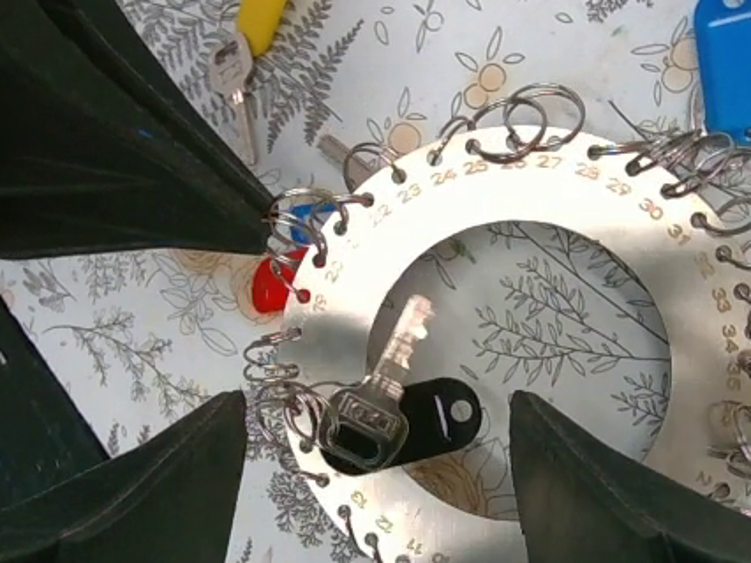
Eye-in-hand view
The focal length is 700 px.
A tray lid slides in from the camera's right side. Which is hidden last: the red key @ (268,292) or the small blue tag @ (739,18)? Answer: the red key
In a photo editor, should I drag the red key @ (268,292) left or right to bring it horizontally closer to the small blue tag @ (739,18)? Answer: right
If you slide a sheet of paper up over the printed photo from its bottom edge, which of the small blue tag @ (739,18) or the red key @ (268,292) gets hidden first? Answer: the red key
